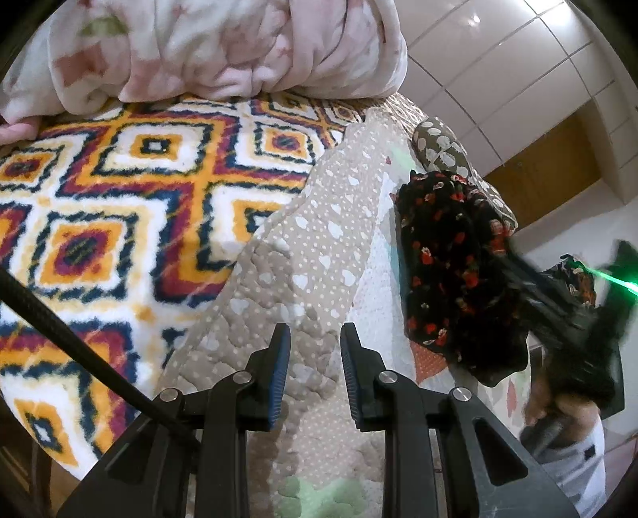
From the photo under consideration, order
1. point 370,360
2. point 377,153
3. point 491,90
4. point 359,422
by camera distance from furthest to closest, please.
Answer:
point 491,90
point 377,153
point 370,360
point 359,422

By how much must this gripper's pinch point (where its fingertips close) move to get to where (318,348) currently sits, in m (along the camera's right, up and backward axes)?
(0.001, -0.024, -0.040)

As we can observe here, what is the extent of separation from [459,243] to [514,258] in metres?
0.066

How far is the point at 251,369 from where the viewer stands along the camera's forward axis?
86mm

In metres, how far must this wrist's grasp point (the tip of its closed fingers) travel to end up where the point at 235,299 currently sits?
0.058

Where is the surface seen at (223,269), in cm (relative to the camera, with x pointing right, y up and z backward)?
(-6.5, -0.2, -16.2)

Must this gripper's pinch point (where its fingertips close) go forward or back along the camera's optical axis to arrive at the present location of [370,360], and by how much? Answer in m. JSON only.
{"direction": "back", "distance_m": 0.039}

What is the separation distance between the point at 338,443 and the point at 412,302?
15.4 cm

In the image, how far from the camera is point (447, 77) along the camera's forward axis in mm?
1313

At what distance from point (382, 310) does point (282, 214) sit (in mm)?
128

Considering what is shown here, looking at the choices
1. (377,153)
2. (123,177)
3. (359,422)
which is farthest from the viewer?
(377,153)

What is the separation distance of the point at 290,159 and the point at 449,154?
1.350 feet

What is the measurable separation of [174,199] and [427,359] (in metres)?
0.290

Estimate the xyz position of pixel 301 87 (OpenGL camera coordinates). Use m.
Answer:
(-0.026, 0.297, -0.327)

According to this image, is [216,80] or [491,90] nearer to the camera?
[216,80]

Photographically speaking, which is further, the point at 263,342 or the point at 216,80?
the point at 216,80

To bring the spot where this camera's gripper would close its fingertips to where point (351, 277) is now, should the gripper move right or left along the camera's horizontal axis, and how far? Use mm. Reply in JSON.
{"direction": "right", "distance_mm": 31}

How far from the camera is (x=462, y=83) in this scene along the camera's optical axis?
1291mm

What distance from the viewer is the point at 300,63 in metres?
0.222

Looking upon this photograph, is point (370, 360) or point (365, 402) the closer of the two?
point (365, 402)

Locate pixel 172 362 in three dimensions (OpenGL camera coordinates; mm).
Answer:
(-80, -52, -111)

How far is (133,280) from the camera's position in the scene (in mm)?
121

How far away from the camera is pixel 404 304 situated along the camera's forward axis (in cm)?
25.0

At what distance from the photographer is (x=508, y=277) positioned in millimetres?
184

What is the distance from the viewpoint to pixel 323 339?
176 millimetres

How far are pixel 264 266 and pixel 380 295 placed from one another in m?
0.119

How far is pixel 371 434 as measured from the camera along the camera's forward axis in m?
0.160
